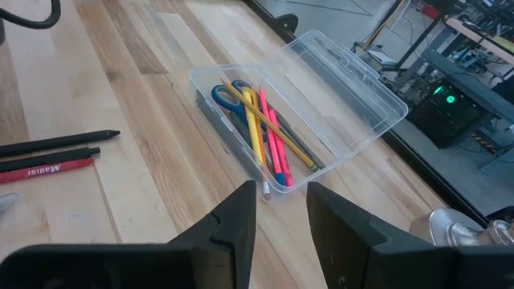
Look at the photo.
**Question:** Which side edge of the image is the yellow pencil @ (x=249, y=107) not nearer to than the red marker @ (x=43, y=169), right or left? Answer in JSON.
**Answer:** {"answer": "left"}

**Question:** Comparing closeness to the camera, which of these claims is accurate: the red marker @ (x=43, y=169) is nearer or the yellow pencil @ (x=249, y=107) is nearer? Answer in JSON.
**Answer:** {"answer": "the red marker is nearer"}

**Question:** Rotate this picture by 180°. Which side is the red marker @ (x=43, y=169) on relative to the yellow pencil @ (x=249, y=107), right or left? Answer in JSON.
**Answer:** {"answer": "right"}

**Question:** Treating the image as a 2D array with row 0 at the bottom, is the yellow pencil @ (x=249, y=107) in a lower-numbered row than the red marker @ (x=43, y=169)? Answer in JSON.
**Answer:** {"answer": "no"}

